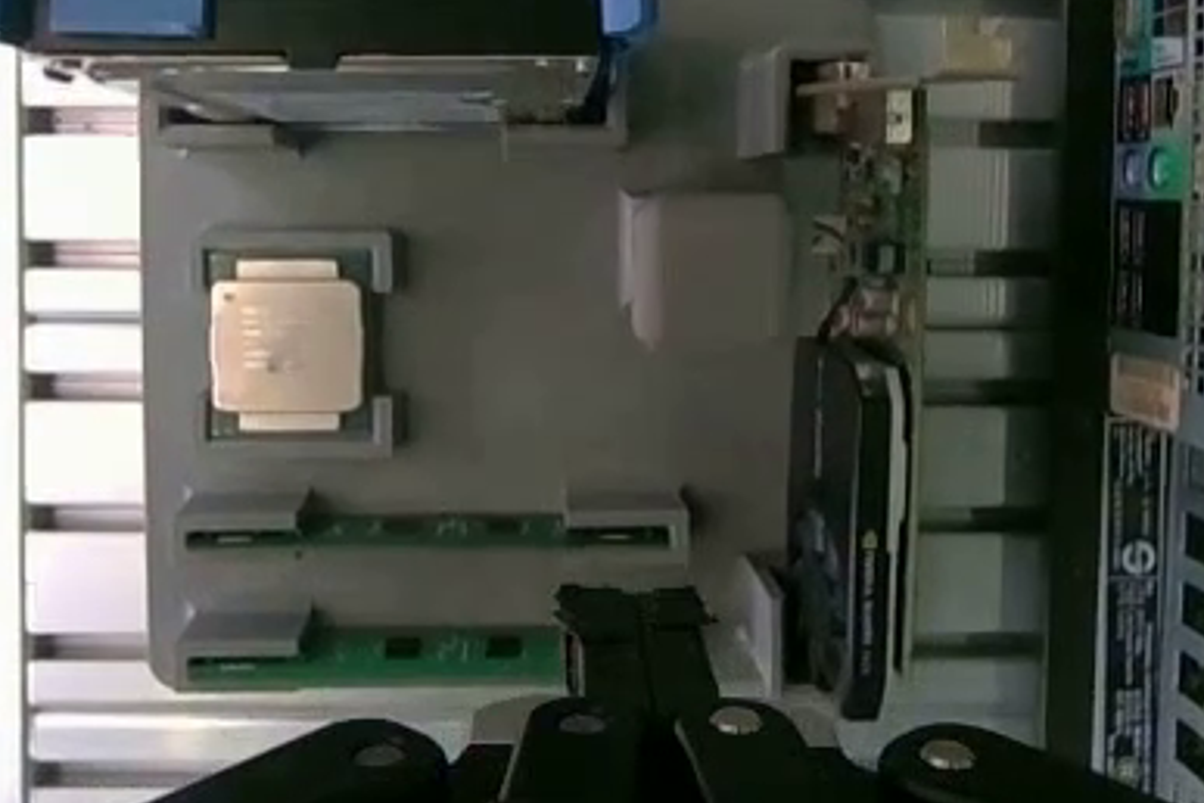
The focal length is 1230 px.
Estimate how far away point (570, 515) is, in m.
0.35
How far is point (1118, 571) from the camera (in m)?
0.36
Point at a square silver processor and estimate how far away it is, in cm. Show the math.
Position in the image: (284, 315)
Endpoints: (286, 262), (286, 431)
Size in the image = 431 - 262 = 169 px
Physical size ≈ 4.8 cm
Depth = focal length · physical size / size in the image = 1230 · 4.8 / 169 = 34.9 cm
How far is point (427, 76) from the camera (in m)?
0.23
